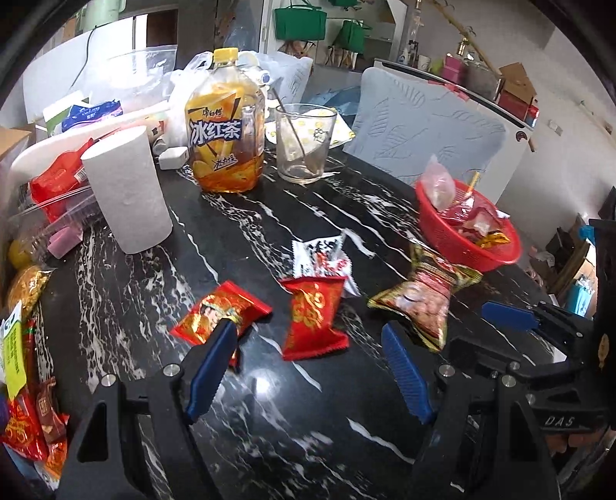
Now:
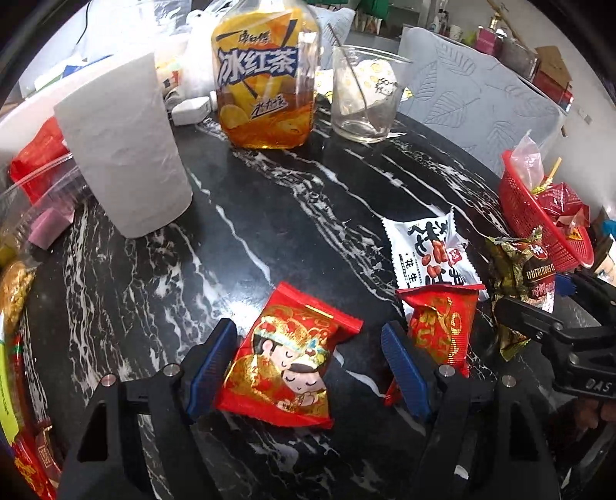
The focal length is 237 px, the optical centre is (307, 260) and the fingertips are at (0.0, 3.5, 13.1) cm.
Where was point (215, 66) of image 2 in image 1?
[188, 130]
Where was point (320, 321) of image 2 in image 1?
[240, 300]
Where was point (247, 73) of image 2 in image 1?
[209, 138]
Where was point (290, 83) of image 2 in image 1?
[238, 145]
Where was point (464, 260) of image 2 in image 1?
[347, 265]
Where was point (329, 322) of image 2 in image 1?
[246, 302]
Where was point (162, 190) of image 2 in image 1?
[152, 222]
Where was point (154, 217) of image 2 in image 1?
[146, 240]
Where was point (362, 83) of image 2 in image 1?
[300, 135]
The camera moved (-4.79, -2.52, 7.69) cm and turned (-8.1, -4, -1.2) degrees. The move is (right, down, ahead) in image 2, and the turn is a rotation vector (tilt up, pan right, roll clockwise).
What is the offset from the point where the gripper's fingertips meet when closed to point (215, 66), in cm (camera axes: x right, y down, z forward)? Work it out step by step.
Same point in image 1: (188, 130)
Lens distortion: too large to triangulate
Estimated depth ≈ 14.1 cm
Right of the camera ≈ -7.9 cm
Down from the camera ≈ -16.8 cm
From the fingertips = (right, down, depth) − fingertips = (-7.9, -16.8, 14.1) − (0.0, 3.5, 13.1) = (-7.9, -20.3, 1.0) cm
Between the fingers? no
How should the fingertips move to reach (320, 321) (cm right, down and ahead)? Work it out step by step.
Same point in image 1: (240, 300)
Lens distortion: too large to triangulate
Estimated depth ≈ 11.4 cm
Right of the camera = (x − centre x) × depth ÷ focal length = (320 − 307) × 11.4 ÷ 237 = 0.6 cm
Down from the camera = (y − centre y) × depth ÷ focal length = (321 − 260) × 11.4 ÷ 237 = 2.9 cm
From the fingertips = (right, down, depth) − fingertips = (0.6, 2.9, 11.4) − (0.0, 3.5, 13.1) = (0.6, -0.6, -1.7) cm
Between the fingers? yes
